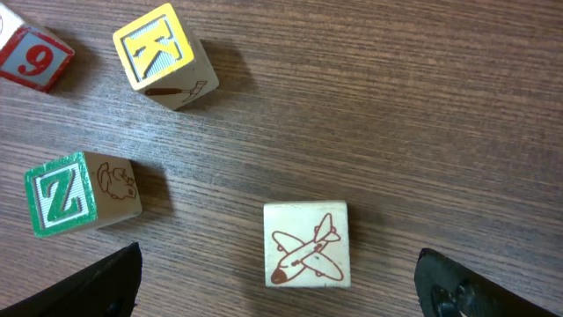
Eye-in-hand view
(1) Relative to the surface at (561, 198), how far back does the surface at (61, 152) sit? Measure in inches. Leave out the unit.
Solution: 1.4
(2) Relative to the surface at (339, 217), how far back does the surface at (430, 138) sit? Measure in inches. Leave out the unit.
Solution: 1.1
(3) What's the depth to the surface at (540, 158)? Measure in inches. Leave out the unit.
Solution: 4.8
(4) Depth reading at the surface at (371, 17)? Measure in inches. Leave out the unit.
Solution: 5.4
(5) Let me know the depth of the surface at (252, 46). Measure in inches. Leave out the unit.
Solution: 5.7
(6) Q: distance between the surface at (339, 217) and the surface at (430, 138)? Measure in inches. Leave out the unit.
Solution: 2.4
